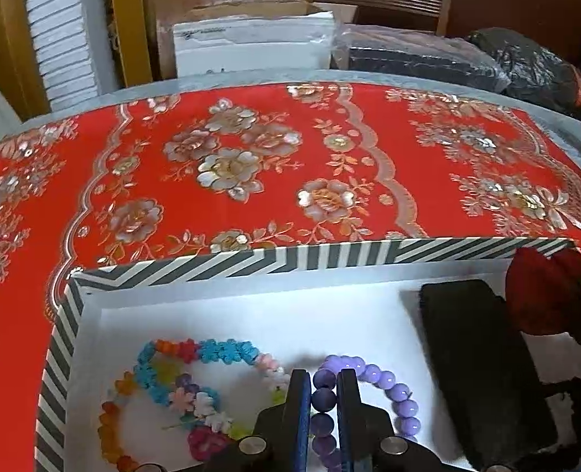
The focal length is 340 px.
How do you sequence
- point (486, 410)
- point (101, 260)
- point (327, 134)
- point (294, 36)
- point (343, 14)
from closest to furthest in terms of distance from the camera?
point (486, 410)
point (101, 260)
point (327, 134)
point (294, 36)
point (343, 14)

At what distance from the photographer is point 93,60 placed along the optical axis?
2.553 feet

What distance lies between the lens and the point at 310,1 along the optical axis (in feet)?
2.119

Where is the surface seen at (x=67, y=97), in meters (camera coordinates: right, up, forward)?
(-0.683, 0.451, 0.819)

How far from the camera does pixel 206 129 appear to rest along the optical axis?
0.328 meters

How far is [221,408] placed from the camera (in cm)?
14.6

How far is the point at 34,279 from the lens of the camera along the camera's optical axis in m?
0.202

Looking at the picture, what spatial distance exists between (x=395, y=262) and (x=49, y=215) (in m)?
0.284

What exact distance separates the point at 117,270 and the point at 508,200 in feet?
1.038

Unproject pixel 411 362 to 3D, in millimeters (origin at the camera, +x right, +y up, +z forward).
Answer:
(64, -66, 162)

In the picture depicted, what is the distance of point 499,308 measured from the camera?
0.156m

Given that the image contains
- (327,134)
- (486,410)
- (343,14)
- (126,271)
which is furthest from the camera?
(343,14)

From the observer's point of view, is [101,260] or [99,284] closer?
[99,284]

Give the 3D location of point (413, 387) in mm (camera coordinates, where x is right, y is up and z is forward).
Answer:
(62, -76, 153)

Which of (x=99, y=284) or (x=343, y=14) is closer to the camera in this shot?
(x=99, y=284)

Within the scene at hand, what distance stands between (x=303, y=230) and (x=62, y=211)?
8.29 inches

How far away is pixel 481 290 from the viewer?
165mm

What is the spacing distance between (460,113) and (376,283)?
0.323 m

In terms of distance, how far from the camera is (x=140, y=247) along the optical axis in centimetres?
22.1

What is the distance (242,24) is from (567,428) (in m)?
0.601

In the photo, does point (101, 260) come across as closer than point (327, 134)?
Yes

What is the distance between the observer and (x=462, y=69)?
49.9 cm

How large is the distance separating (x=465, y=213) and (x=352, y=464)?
0.237 m
